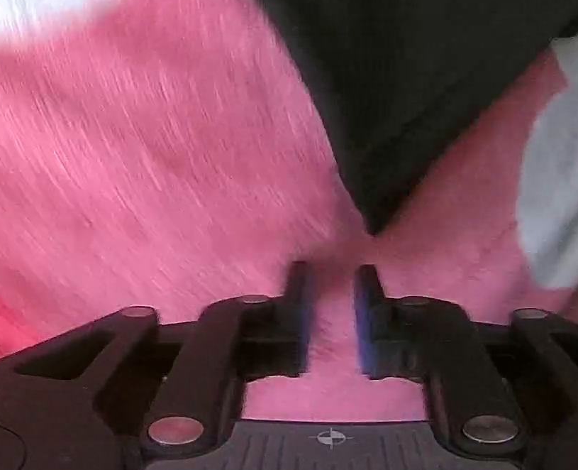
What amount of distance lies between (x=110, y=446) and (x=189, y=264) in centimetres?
9.5

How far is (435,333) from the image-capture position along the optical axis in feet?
0.303

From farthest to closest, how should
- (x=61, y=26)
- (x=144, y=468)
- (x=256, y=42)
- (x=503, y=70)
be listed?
(x=503, y=70)
(x=256, y=42)
(x=61, y=26)
(x=144, y=468)

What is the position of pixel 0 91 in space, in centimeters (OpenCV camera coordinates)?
(-7.9, -3.5, 12.4)

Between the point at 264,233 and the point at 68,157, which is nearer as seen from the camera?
the point at 68,157

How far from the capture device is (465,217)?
0.214 metres

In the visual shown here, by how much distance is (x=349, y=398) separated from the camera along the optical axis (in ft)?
0.644

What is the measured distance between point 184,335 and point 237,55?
92 mm

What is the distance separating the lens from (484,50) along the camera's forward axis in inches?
7.88

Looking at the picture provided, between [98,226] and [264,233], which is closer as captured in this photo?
[98,226]

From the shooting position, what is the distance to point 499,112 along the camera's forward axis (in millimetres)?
219

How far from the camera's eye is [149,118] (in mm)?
142

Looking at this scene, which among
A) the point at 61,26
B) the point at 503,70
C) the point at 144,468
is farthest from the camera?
the point at 503,70

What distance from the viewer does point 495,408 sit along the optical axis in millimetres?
67

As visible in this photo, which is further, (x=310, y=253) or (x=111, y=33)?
(x=310, y=253)

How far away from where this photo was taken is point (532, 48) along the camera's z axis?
21.3cm

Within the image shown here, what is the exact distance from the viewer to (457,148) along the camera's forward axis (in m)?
0.208

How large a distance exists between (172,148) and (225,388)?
0.087m

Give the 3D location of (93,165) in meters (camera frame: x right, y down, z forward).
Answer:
(-0.053, -0.017, 0.137)

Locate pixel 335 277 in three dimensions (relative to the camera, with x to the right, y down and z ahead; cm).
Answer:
(1.6, 1.5, 18.5)

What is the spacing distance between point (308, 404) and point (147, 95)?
12.2cm

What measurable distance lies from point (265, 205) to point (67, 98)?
0.067m

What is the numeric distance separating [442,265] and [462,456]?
0.514 feet
